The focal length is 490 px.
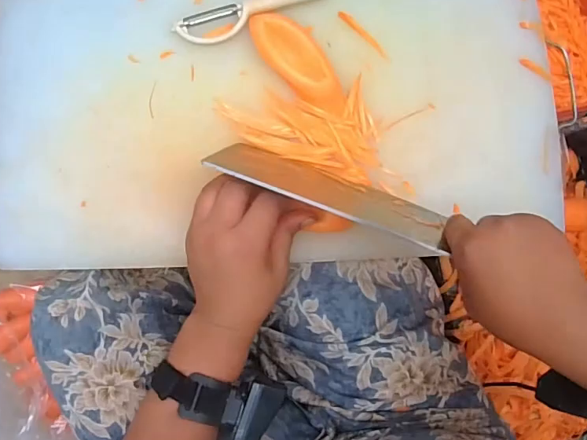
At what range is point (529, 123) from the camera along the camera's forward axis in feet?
1.42

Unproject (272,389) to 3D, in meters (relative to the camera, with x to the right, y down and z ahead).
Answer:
(-0.015, 0.134, 0.366)

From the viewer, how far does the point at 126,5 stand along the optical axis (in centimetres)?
38.9

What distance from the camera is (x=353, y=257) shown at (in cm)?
44.7

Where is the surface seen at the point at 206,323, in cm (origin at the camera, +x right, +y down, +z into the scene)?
(-6.6, 7.9, 35.9)

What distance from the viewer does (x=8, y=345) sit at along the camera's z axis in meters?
0.55

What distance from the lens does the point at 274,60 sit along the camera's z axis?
0.40 m

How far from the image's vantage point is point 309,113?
1.319ft

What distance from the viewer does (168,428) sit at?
322mm

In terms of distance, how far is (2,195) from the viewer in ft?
1.24

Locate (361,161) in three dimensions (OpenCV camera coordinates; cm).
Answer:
(5.8, -5.0, 41.2)

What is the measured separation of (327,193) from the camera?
0.37 m
